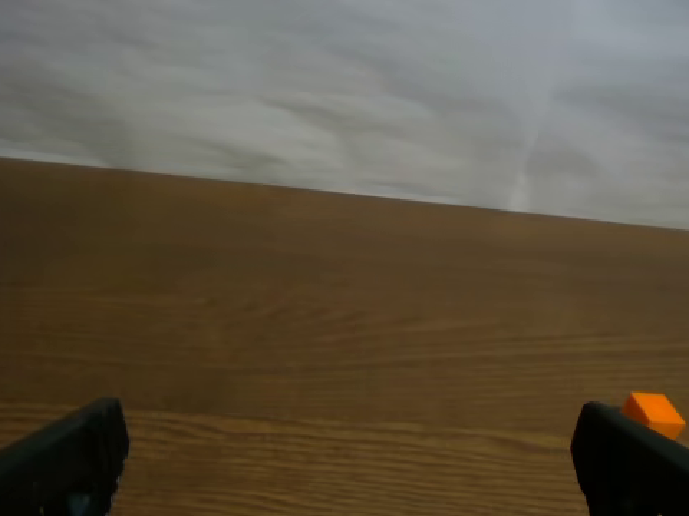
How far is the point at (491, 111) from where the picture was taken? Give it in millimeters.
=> 592 mm.
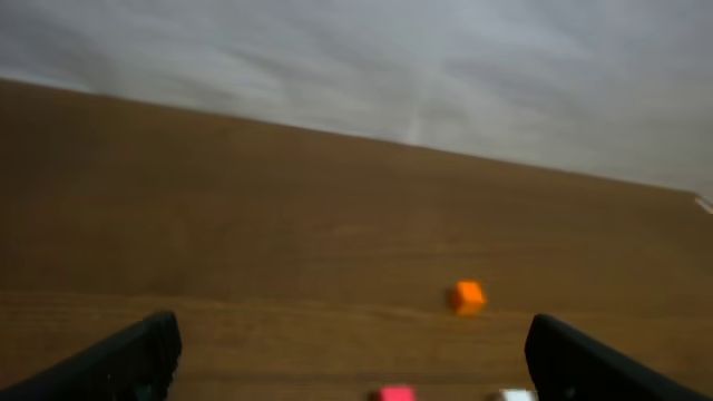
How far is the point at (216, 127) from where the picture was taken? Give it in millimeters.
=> 598 mm.
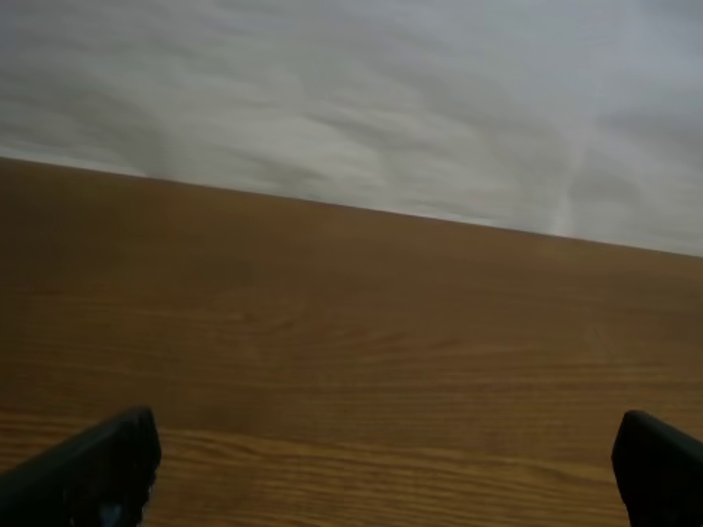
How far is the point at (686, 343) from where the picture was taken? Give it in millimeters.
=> 463 mm.
